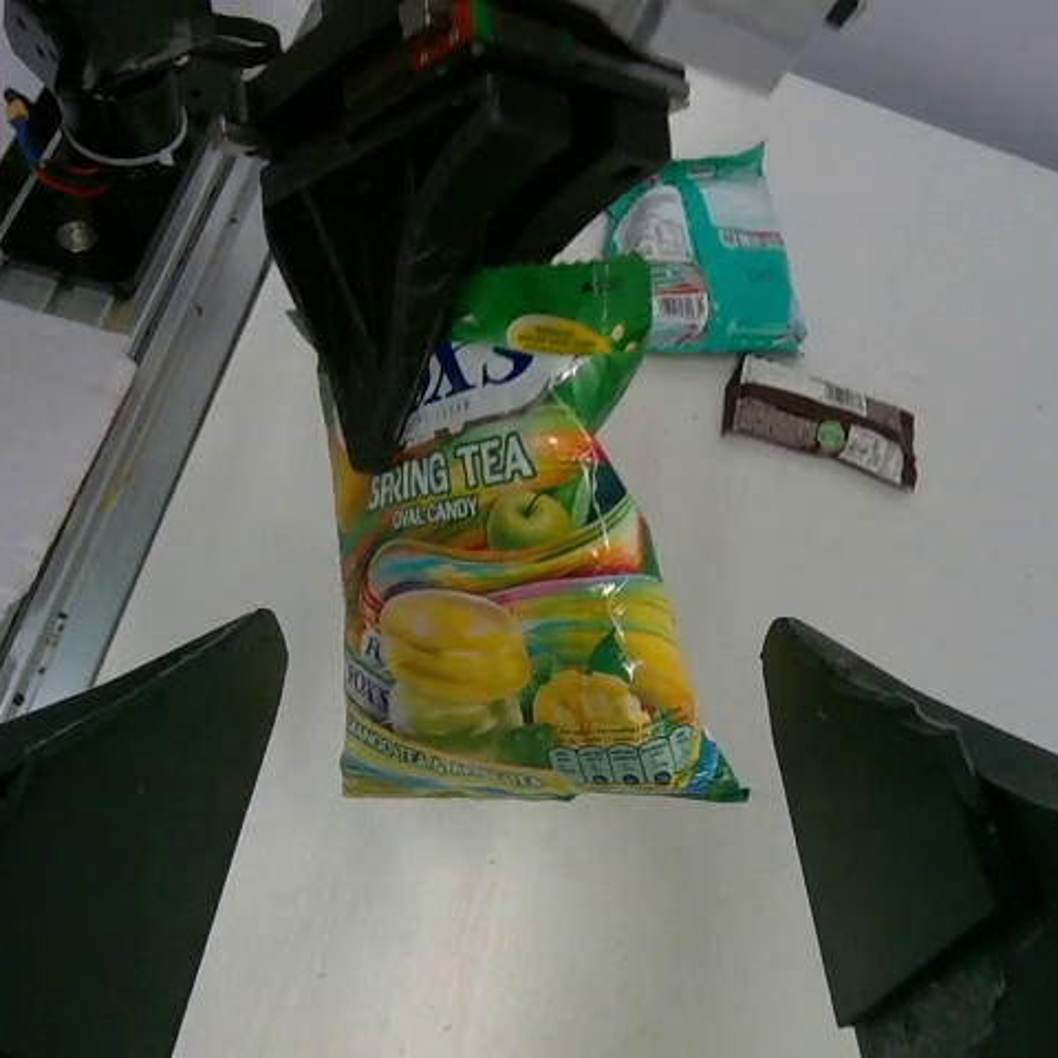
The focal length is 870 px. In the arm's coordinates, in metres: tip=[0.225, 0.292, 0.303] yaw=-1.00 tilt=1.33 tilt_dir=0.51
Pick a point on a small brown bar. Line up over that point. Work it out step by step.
Small brown bar: pixel (821, 419)
Going straight down, the gripper lands at: (428, 758)
Gap right in the picture ≈ 0.242 m
Gap up in the picture ≈ 0.245 m
Picture right, in the arm's axes = (cos(yaw), sin(yaw)) = (cos(-1.00), sin(-1.00)) = (0.540, -0.841)
Picture up, in the arm's axes = (-sin(yaw), cos(yaw)) = (0.841, 0.540)
Move = gap right × picture right + gap up × picture up = 0.242 × (0.540, -0.841) + 0.245 × (0.841, 0.540) = (0.337, -0.071) m
New position = tip + move = (0.225, 0.292) + (0.337, -0.071) = (0.562, 0.221) m
Length of the move = √(0.337² + (-0.071)²) = 0.344 m
Lined up before moving (within 0.02 m)? 0.344 ≥ 0.02, so no
